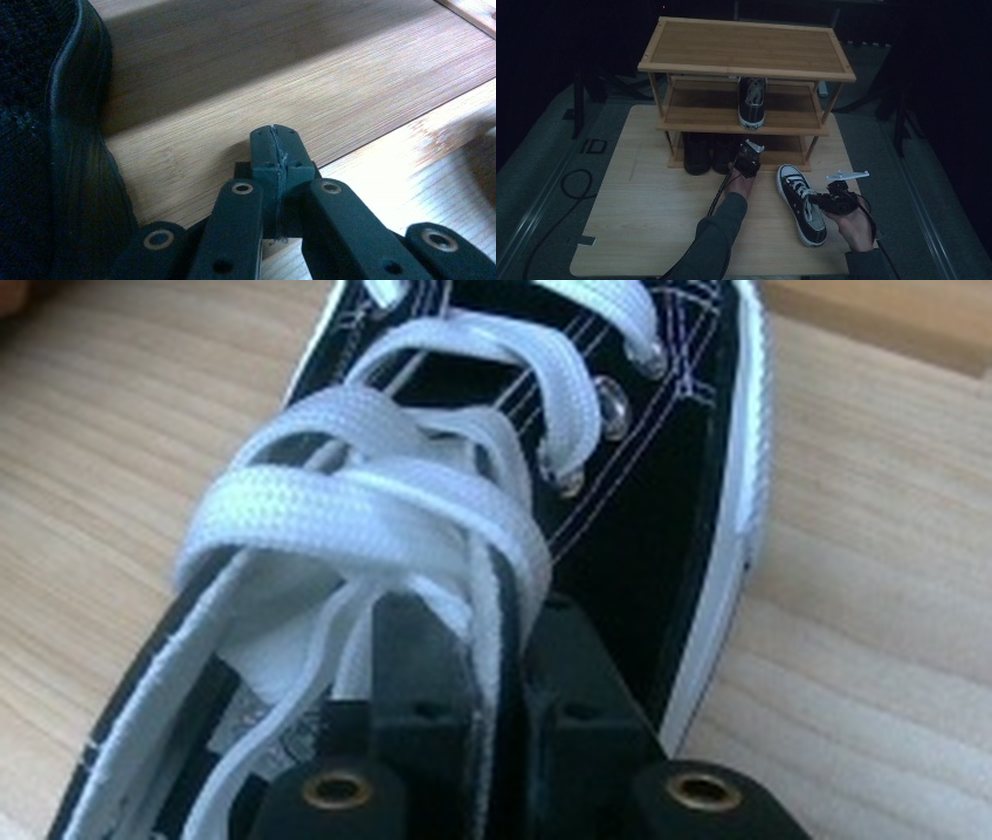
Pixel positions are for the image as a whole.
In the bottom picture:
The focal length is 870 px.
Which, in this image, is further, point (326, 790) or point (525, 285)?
point (525, 285)

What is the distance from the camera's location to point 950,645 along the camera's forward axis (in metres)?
0.18

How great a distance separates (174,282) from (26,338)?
4.6 cm

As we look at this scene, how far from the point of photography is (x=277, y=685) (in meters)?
0.12

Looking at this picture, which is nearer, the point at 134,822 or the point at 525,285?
the point at 134,822

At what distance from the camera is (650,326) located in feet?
0.46

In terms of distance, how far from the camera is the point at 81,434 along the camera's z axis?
0.731 ft

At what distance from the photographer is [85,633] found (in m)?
0.20

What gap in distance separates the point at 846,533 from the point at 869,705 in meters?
0.04

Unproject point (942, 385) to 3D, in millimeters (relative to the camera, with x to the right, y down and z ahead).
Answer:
(98, -38, 211)

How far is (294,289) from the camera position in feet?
0.78

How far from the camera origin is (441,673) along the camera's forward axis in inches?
3.42

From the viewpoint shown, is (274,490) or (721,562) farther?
(721,562)

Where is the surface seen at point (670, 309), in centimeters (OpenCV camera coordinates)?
(2.7, -4.0, 14.7)

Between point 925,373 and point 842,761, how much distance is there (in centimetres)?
9.4

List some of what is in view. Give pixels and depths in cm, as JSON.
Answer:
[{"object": "sneaker", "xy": [498, 537], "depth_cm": 10.0}]

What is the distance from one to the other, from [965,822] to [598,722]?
124 mm

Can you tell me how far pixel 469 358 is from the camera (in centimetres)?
14.6
